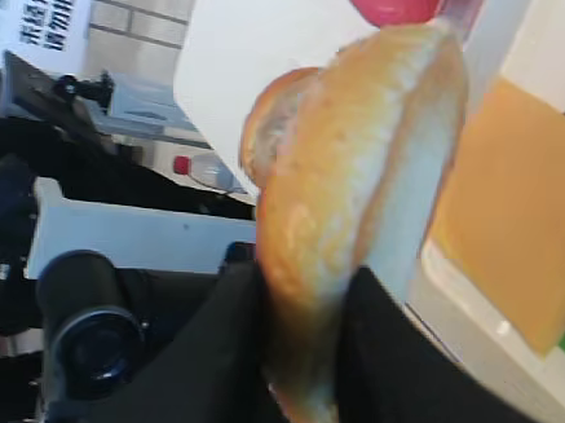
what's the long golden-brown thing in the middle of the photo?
a piece of bread
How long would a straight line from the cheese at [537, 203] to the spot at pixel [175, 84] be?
Estimated: 23.4 inches.
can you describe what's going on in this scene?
a bread roll is held up close to the camera, with dark gripper parts near the bottom. behind it there's a white surface with more food on it, including something round and brown and a flat orange slice. off to the left there's a darker, cluttered area with a clear bottle and a sign with printed characters.
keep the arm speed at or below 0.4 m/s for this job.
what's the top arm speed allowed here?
the arm speed limit is 0.4 m/s.
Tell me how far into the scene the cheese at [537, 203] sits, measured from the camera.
Close to 9.8 inches.
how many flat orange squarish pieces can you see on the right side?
there's just one.
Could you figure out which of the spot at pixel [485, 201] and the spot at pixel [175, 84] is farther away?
My answer is the spot at pixel [175, 84].
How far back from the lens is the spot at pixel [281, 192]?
Approximately 4.2 inches.
